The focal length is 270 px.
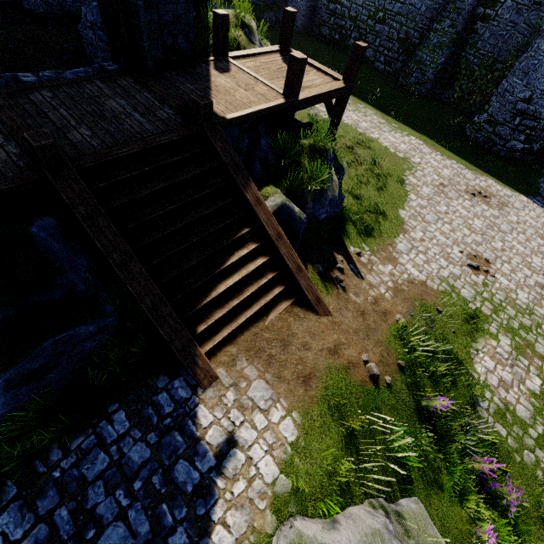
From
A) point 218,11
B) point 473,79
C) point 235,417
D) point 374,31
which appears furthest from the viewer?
point 374,31

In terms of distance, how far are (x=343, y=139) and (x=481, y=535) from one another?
52.0ft

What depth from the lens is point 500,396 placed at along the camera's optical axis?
793 centimetres

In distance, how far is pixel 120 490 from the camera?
3.95m

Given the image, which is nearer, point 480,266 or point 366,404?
point 366,404

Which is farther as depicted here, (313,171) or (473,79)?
(473,79)

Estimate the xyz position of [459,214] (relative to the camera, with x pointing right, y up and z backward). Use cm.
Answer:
(884, 271, -1284)

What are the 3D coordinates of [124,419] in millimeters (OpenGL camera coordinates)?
(-2410, -2410, -4445)

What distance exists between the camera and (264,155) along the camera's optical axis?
24.8 ft

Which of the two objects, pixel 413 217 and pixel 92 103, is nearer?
pixel 92 103

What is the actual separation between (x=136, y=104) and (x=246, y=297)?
4.95 m

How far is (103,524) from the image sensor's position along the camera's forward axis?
373cm

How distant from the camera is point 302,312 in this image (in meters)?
6.36

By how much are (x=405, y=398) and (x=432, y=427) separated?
1176 millimetres

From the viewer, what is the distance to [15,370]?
3.60m

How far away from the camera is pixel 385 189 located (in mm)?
12984

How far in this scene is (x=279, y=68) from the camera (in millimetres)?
8992

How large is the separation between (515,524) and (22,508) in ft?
31.7

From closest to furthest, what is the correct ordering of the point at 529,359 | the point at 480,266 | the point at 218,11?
the point at 218,11, the point at 529,359, the point at 480,266

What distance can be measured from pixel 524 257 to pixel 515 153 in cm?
1050

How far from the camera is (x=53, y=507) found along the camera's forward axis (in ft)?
12.3

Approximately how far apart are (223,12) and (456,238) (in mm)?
11795

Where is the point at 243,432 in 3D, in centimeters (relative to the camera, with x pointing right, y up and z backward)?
(-49, -275, -467)
